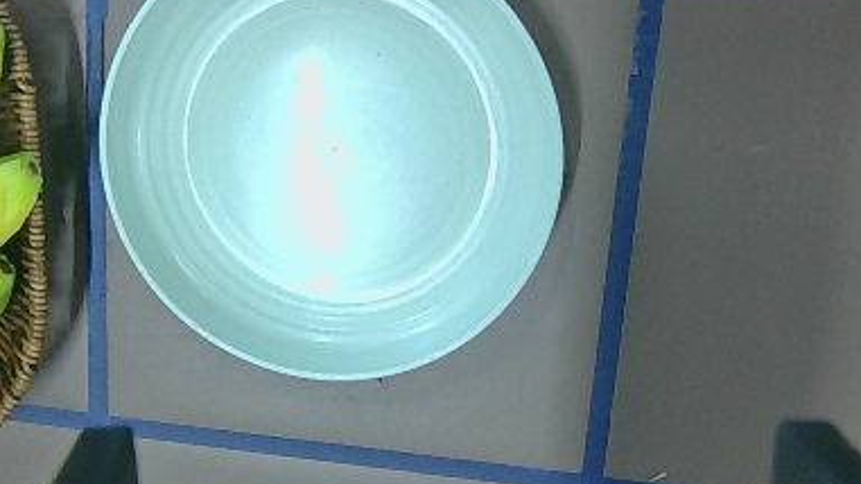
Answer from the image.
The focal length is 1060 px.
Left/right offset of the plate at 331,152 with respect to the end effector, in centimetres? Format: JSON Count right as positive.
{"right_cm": -3.8}
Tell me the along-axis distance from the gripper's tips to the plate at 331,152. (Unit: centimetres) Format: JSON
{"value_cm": 30.2}
